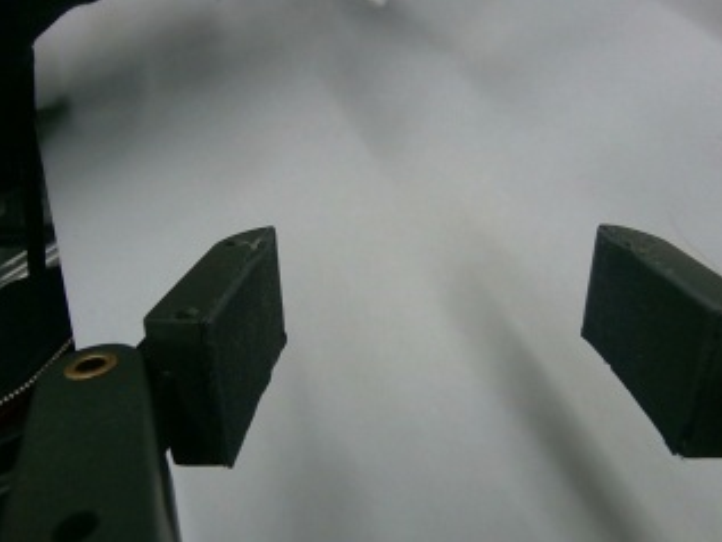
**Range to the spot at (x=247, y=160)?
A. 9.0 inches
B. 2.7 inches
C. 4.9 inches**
A

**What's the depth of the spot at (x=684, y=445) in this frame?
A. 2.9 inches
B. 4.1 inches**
A

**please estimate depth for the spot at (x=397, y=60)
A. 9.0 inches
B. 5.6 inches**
A

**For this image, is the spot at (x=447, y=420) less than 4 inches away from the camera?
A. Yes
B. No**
B

